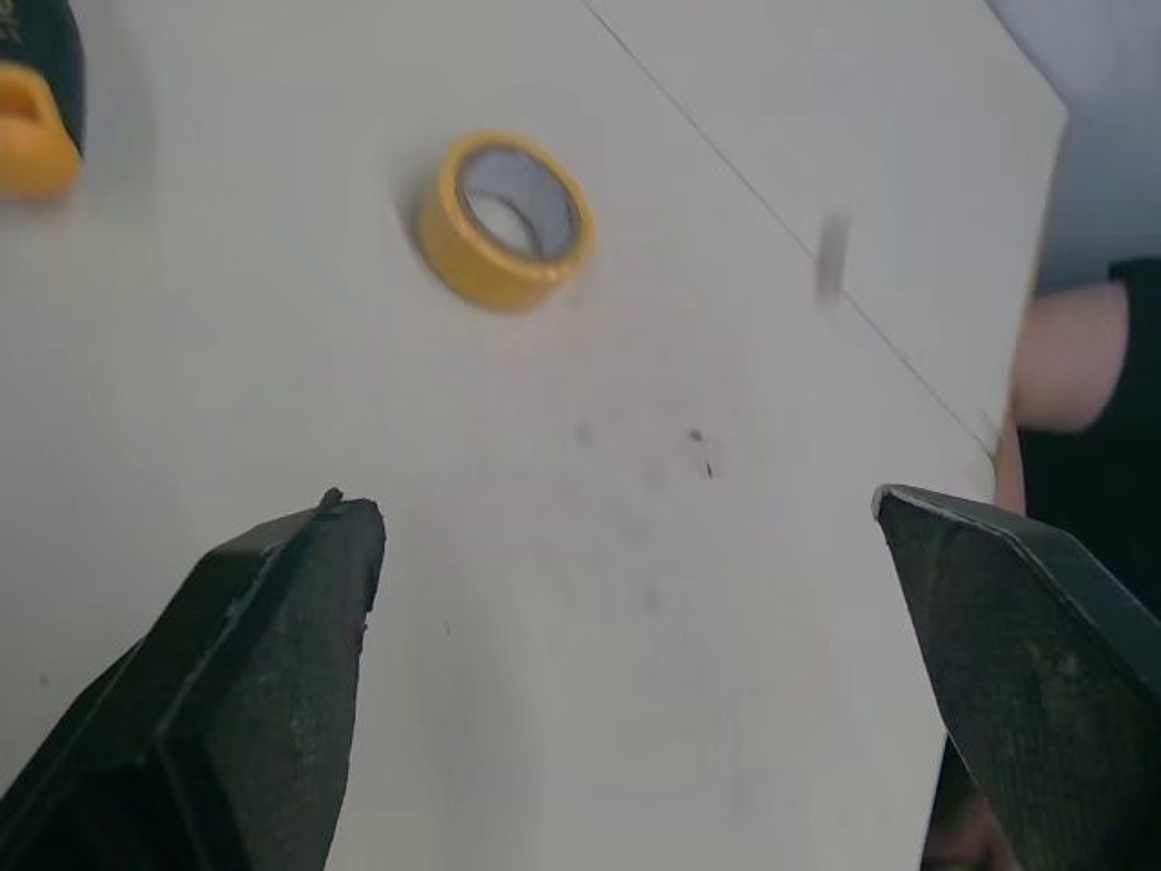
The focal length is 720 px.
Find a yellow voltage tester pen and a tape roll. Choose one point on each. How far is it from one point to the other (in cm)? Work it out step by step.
Yellow voltage tester pen: at (42, 55), depth ≈ 13.4 cm
Tape roll: at (494, 164), depth ≈ 19.2 cm
Difference in the image plane ≈ 7.7 cm
Depth difference = 19.2 - 13.4 = 5.8 cm
Total distance = √(difference in the image plane² + depth difference²) = √(7.7² + 5.8²) = 9.6 cm
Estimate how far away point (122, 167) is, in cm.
15.1
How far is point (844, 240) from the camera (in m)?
0.304
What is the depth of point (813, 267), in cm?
28.5
